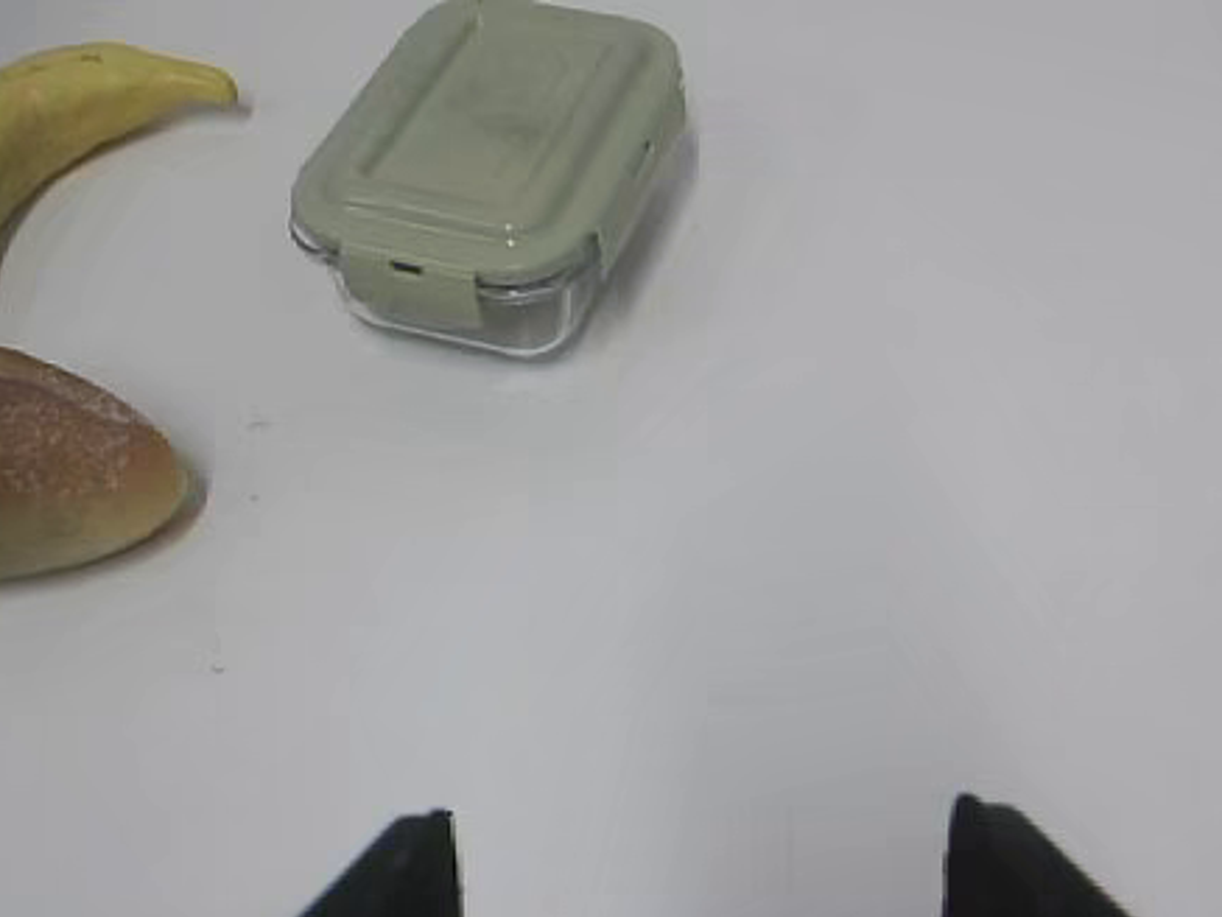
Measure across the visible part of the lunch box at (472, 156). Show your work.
Physical size ≈ 10.1 cm
Endpoints: (357, 99), (632, 236)
Size in the image = √((632 − 357)² + (236 − 99)²) = 307 px
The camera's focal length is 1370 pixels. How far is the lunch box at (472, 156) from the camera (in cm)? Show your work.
Distance from the camera = focal length × physical size / size in the image = 1370 × 10.1 / 307 = 45.1 cm
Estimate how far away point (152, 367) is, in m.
0.469
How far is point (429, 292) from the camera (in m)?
0.430
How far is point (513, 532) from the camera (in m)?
0.428
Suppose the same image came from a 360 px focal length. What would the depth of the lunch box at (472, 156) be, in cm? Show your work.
Distance from the camera = focal length × physical size / size in the image = 360 × 10.1 / 307 = 11.8 cm
